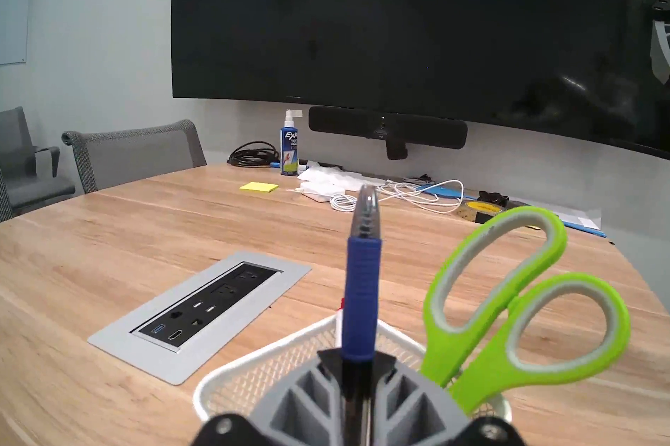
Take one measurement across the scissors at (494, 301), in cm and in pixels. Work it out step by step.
Actual span: about 6.8 cm
Endpoints: (455, 250), (559, 384)
Apparent span = sqrt((559 - 455)^2 + (384 - 250)^2) = 170 px
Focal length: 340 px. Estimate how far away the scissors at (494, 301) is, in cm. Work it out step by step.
Distance from the camera = focal length * actual span / apparent span = 340 * 6.8 / 170 = 13.6 cm
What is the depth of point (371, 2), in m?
0.848
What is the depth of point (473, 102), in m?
0.869
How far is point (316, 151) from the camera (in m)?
1.203
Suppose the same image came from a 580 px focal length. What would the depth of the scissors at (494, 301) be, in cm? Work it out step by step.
Distance from the camera = focal length * actual span / apparent span = 580 * 6.8 / 170 = 23.2 cm
